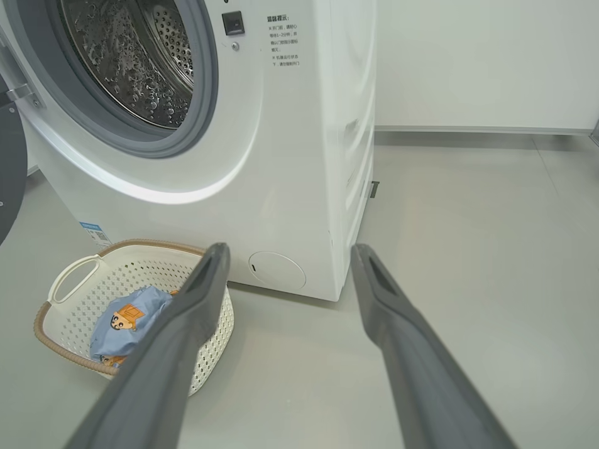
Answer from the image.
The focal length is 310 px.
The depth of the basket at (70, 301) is 50.0 cm.
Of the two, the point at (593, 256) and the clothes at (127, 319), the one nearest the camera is the clothes at (127, 319).
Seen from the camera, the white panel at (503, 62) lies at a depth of 81.4 cm.
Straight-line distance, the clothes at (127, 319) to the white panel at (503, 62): 103.6 cm.
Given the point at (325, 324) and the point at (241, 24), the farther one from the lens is the point at (325, 324).
